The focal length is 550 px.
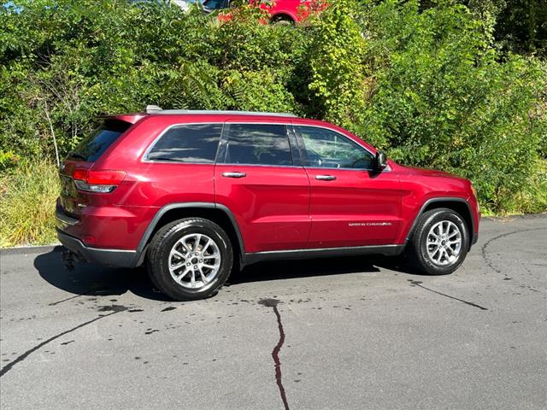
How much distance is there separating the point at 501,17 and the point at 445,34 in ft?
19.0

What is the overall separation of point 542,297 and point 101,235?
4.27 m

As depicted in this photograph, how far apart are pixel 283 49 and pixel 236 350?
28.4 feet

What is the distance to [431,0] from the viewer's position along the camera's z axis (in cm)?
1278

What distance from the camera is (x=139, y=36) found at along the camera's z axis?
10484 millimetres

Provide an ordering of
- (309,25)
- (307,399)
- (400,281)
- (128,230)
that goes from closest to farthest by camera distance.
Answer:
(307,399) → (128,230) → (400,281) → (309,25)

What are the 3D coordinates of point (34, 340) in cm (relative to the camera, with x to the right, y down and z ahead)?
(-190, 108, 433)

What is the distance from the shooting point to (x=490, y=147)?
9938mm

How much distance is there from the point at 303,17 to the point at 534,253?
24.5 ft

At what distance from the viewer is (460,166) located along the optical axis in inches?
409

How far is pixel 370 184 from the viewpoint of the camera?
583cm

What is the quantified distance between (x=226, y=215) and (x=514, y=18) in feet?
47.2

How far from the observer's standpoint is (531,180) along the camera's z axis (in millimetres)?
10727

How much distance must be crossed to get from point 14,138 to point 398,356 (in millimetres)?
7906

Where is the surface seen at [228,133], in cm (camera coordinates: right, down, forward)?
(-44, -71, 539)

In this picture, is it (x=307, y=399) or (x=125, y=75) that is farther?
(x=125, y=75)

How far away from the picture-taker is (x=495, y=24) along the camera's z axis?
50.0 ft

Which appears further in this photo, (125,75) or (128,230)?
(125,75)

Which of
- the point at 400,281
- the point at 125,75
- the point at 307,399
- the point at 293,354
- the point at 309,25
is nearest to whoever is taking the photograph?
the point at 307,399

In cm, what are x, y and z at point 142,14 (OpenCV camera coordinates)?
(-255, -370, 1060)

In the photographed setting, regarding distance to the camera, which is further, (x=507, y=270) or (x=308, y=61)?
(x=308, y=61)

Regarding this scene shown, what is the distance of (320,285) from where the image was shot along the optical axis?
19.1 ft

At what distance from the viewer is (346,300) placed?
532 centimetres
